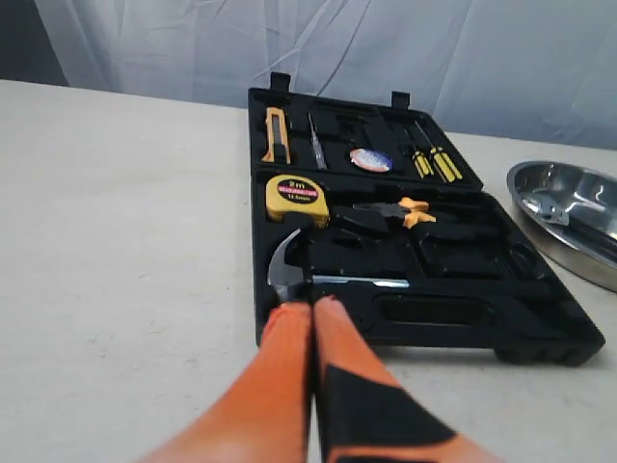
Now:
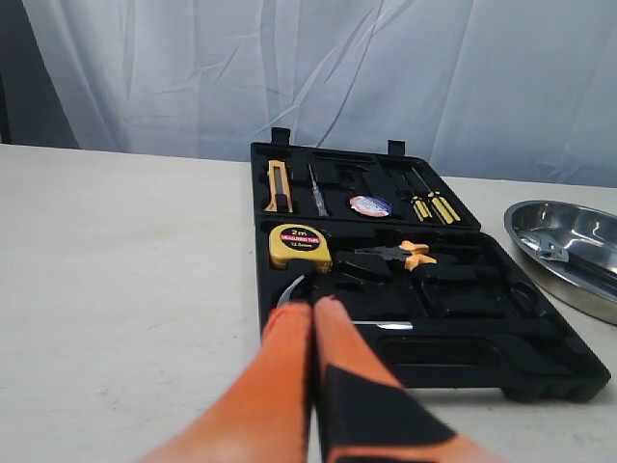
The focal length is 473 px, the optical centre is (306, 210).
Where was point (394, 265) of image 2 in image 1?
[393, 222]
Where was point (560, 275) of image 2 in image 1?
[560, 238]
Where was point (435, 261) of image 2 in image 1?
[434, 220]
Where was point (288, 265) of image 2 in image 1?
[285, 218]
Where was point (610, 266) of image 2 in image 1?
[610, 231]
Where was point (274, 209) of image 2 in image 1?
[271, 159]
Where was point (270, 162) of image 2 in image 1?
[268, 109]
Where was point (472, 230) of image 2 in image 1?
[474, 188]
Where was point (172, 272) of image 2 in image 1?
[163, 220]
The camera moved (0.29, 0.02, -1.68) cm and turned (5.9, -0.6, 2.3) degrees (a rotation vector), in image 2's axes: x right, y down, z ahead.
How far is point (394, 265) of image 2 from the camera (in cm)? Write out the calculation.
Same point in image 1: (393, 222)
Lens distortion: small
Corrected for the turn = (393, 222) rotated by (-5.9, 0.6, -2.3) degrees = (400, 267)
Disparity in x = 400 − 394 = 6 px, too small to triangulate
Depth ≈ 47.9 cm
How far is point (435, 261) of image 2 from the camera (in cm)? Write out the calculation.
Same point in image 1: (434, 220)
Lens distortion: small
Corrected for the turn = (434, 220) rotated by (-5.9, 0.6, -2.3) degrees = (442, 264)
Disparity in x = 442 − 435 = 7 px, too small to triangulate
Depth ≈ 48.0 cm
